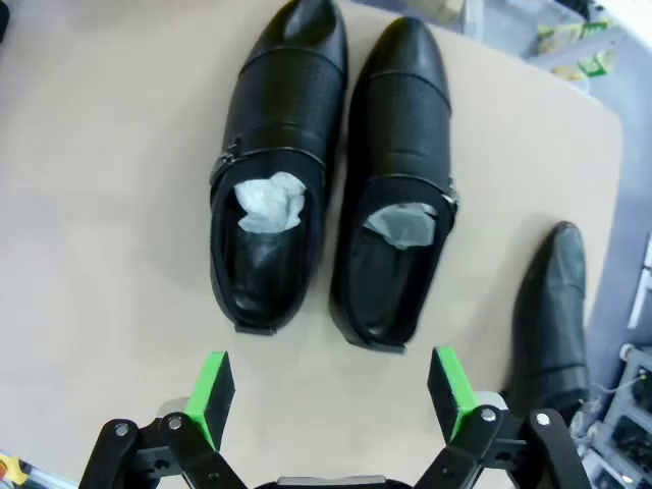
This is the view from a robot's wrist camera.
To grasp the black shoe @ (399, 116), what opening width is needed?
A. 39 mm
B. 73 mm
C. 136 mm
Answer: B
